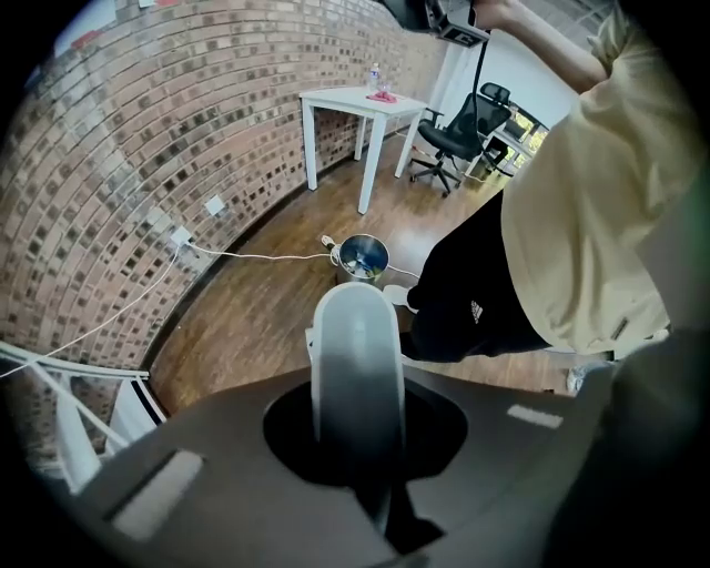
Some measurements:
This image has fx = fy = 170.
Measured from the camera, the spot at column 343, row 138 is 1.298 meters away.
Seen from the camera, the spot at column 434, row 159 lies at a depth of 1.971 meters.
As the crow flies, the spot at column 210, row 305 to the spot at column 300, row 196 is 1.054 meters.
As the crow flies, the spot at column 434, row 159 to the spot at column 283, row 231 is 2.270 meters.
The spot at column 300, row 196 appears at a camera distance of 1.287 meters.
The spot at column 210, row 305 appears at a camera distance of 0.828 meters.
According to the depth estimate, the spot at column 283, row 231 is 1.118 meters from the camera.
